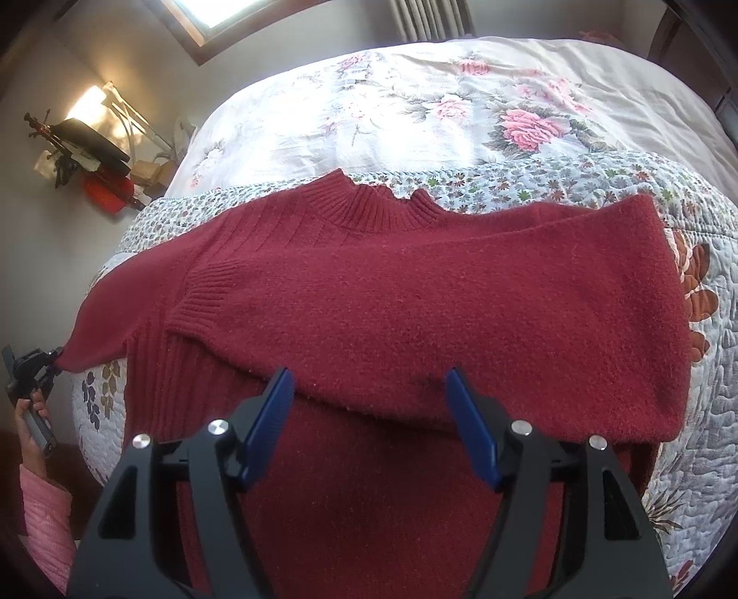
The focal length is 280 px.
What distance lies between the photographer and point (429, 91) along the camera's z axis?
21.52 inches

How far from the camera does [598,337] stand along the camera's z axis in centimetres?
10.9

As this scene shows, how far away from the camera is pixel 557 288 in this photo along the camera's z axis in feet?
0.439

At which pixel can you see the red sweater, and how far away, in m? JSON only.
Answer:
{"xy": [415, 295], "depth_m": 0.163}

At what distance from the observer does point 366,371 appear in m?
0.141

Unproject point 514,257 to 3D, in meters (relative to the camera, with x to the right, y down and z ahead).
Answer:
(0.092, -0.028, 0.163)

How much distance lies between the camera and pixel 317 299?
17.9 cm

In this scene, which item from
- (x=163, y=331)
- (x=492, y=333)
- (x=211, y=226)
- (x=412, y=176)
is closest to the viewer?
(x=492, y=333)

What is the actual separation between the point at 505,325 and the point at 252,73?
2100mm

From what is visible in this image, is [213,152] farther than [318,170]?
Yes

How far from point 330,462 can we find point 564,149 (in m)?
0.541

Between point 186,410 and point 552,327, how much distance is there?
0.807 feet

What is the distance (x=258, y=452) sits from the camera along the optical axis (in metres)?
0.074

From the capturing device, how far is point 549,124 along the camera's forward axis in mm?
380

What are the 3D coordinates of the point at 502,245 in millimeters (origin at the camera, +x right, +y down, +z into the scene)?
(90, -39, 177)

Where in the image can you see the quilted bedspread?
[706, 415]

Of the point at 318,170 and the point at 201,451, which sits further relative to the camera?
the point at 318,170

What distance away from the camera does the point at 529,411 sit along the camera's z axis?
105mm

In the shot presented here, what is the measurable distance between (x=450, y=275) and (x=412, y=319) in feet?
0.132
